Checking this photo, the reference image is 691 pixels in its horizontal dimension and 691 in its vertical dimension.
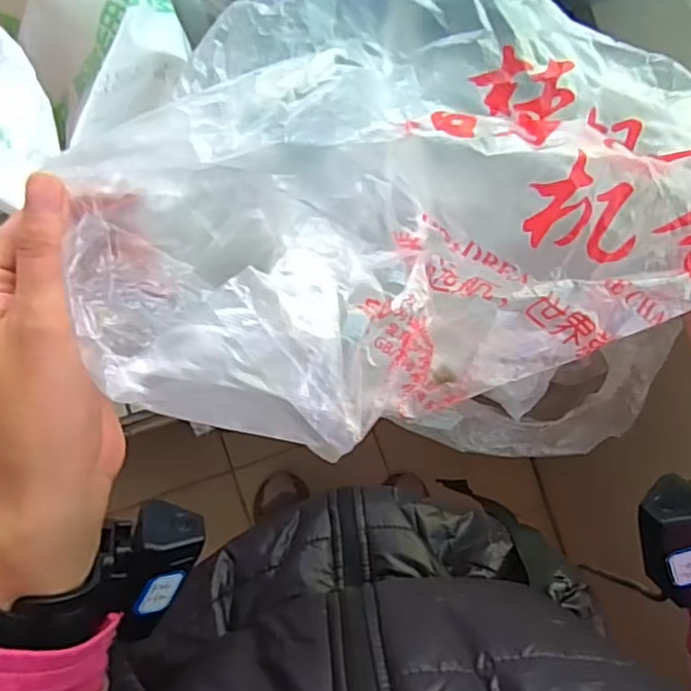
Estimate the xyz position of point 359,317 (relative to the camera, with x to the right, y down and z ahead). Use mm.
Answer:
(5, -8, 206)

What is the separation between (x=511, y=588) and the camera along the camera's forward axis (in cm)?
30.5

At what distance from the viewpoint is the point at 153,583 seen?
0.32 m

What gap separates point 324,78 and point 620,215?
0.380 ft

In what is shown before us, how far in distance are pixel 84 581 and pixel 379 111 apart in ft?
0.75

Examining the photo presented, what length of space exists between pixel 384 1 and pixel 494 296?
0.395 ft

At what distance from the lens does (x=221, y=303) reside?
0.21 meters

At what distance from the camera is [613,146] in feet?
0.71

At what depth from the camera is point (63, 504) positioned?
261 mm

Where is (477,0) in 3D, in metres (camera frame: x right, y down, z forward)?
(0.048, -0.120, 0.235)

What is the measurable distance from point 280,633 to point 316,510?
16.4 cm

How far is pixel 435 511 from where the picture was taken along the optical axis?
0.46 m

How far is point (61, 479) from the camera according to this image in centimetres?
25.7

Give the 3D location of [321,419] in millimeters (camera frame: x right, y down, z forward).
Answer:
(-6, 24, 204)

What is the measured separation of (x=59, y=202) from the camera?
26.8 cm

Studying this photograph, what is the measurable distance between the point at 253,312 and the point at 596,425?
46.5cm

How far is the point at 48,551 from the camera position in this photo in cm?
26.4
